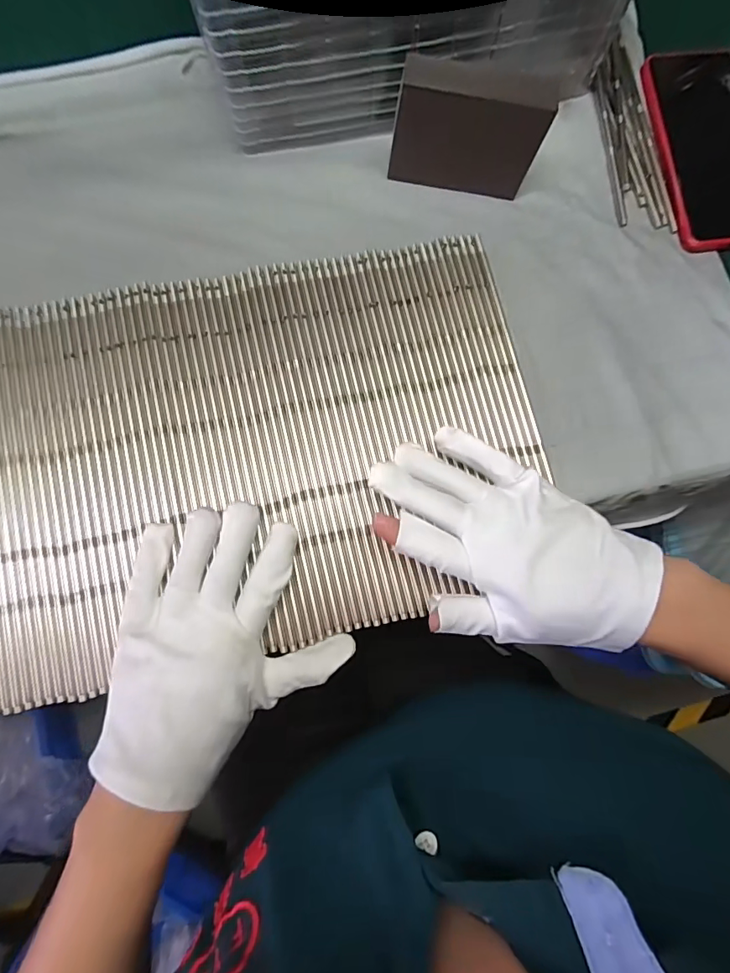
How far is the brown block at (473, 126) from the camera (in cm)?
32.0
